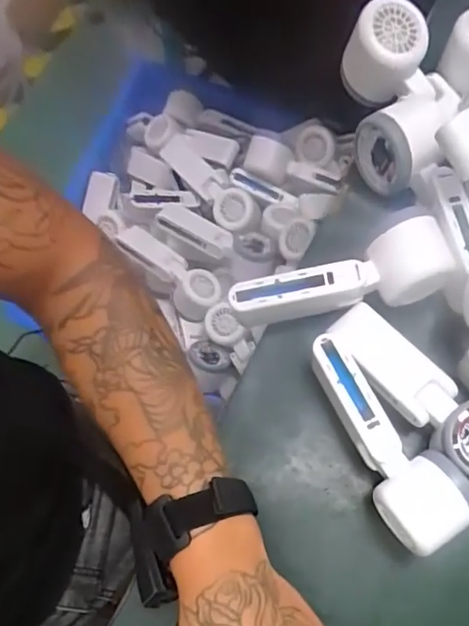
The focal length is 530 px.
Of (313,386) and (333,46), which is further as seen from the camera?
(333,46)

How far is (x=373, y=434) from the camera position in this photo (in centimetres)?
35.0

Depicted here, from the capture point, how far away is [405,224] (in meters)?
0.393

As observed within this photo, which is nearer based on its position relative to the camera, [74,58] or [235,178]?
[235,178]

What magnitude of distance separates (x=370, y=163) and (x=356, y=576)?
0.316 meters

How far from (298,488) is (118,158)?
2.160ft

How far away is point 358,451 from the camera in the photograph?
37.1 centimetres

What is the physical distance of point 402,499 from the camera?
331mm

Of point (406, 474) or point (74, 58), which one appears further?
point (74, 58)

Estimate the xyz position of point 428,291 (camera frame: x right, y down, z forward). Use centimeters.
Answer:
(15.0, -1.0, 40.3)

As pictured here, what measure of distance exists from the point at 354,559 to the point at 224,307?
0.408 m

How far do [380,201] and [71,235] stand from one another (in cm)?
23.4

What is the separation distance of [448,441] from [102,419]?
22.9cm

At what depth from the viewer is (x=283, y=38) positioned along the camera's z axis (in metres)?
0.754

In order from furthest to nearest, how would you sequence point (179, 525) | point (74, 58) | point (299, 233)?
point (74, 58)
point (299, 233)
point (179, 525)

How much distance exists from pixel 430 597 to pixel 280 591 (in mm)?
126

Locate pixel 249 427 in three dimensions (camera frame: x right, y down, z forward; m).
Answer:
(0.013, 0.091, 0.391)

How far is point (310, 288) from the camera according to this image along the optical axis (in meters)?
0.391

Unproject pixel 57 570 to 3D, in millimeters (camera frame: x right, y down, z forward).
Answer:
(-155, 232, 448)

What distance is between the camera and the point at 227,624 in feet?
0.876

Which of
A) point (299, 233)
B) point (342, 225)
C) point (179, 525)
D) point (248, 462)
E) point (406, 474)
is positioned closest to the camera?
point (179, 525)

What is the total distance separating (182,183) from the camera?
785 millimetres

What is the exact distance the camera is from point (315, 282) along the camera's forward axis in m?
0.395
